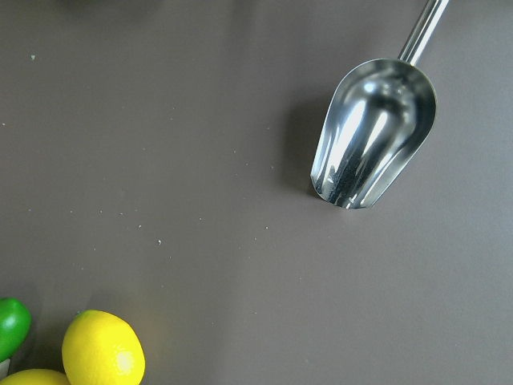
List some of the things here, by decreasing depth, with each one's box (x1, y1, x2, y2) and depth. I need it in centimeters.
metal scoop: [311, 0, 449, 209], 36.6 cm
green lime: [0, 298, 31, 362], 35.5 cm
yellow lemon: [62, 310, 145, 385], 32.6 cm

